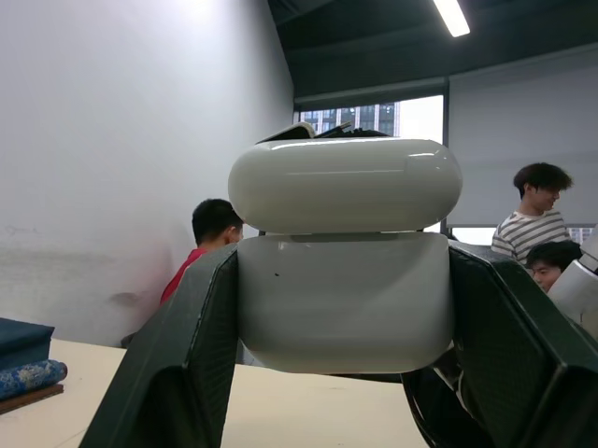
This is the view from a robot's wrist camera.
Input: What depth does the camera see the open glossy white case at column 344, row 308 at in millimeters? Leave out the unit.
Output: 83
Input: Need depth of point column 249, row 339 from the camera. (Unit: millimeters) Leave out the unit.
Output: 86
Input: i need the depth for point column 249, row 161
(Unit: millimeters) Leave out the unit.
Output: 85
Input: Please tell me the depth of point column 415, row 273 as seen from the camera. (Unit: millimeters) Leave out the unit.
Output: 84
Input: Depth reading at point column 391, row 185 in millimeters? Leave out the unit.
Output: 79
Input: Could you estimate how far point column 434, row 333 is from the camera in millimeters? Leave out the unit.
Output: 80
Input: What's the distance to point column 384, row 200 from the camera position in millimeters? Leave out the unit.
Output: 80
